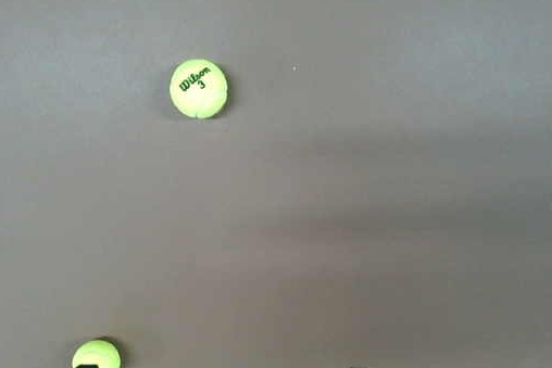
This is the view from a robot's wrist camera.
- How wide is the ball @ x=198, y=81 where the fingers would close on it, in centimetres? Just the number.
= 6.6
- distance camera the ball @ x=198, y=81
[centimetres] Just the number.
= 48.0
